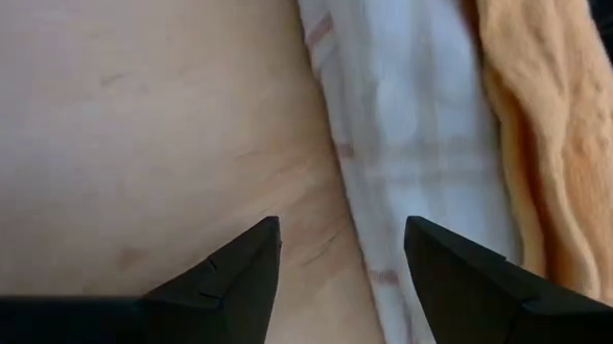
camera to point [92, 28] distance pls
Options: 4 inches | 2 inches | 1 inch
4 inches
Point [329, 224] vs point [579, 325], which is nearer the lens?
Options: point [329, 224] | point [579, 325]
point [579, 325]
Distance of point [92, 28] relative to point [12, 95]? Roughly is fine.
1 inch
Point [127, 163] and point [379, 315]: which of them is farther from the lens?
Options: point [379, 315] | point [127, 163]
point [379, 315]
